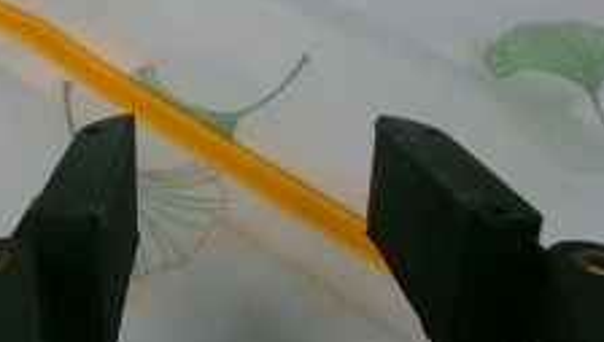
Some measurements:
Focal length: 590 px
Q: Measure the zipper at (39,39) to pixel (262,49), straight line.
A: 6.8 cm
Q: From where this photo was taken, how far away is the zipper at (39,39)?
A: 16.3 cm
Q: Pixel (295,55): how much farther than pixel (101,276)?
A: 10.9 cm
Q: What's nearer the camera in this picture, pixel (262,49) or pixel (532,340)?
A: pixel (532,340)
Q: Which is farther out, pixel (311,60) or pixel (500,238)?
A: pixel (311,60)
